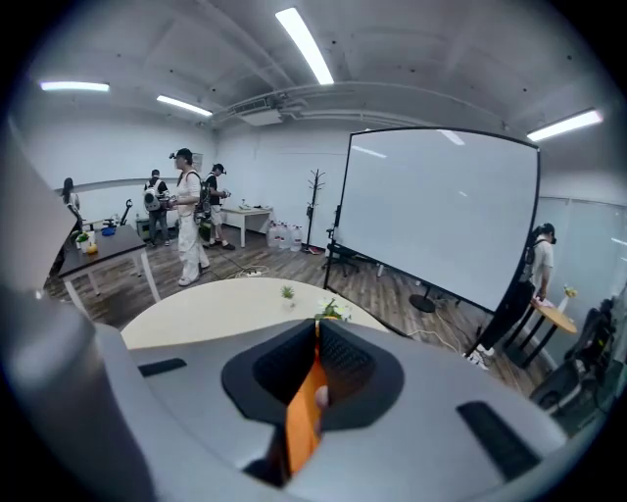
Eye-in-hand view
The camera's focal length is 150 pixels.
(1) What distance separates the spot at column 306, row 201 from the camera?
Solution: around 3.05 m
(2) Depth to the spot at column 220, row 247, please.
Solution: around 2.69 m
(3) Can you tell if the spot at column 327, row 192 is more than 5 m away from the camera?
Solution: no
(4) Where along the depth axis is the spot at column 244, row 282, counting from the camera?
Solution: around 0.68 m
